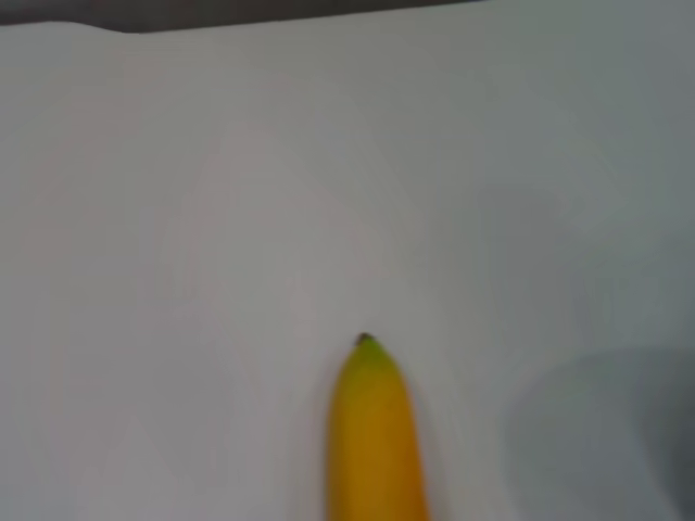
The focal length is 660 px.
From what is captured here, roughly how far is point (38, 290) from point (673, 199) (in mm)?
339

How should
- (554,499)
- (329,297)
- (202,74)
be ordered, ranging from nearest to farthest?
(554,499) < (329,297) < (202,74)

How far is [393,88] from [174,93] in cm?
13.4

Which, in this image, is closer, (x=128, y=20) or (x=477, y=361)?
(x=477, y=361)

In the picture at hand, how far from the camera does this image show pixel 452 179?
1.220 feet

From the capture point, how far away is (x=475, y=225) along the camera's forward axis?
352 millimetres

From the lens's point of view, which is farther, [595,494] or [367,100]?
[367,100]

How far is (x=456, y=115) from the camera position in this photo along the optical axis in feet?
1.334

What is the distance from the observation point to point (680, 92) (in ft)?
1.474

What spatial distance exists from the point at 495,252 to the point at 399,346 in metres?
0.080

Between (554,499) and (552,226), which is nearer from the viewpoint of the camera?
(554,499)

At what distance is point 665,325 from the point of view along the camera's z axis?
325mm

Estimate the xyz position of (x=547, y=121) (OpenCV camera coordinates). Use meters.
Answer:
(0.129, -0.089, 0.414)

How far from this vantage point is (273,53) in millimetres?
425

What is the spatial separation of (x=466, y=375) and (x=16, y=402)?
0.186 m

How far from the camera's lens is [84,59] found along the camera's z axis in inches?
15.75

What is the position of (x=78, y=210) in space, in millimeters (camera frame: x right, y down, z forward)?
(-128, -26, 327)

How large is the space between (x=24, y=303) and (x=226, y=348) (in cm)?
9.0

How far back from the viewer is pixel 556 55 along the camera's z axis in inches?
18.07

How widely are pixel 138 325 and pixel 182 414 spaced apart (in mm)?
48

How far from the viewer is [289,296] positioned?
0.310 meters

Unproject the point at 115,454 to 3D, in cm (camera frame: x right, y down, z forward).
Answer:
(-8.6, 7.3, 25.6)

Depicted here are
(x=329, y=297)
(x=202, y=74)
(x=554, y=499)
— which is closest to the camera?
(x=554, y=499)
